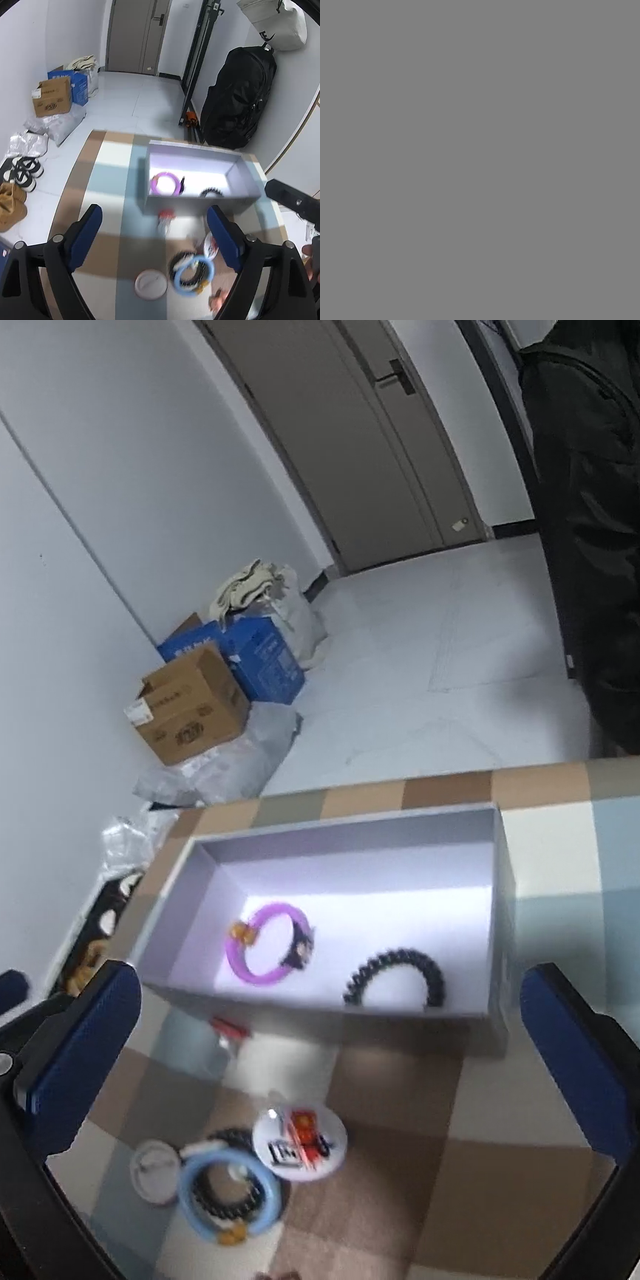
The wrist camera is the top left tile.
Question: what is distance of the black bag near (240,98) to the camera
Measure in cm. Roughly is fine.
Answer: 42

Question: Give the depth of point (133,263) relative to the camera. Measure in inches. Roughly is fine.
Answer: 6

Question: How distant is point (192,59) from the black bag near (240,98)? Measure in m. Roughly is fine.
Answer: 1.76

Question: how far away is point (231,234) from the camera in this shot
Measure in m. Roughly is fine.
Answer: 0.07

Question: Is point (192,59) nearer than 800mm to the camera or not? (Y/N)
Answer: N

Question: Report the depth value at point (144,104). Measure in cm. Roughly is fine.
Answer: 137

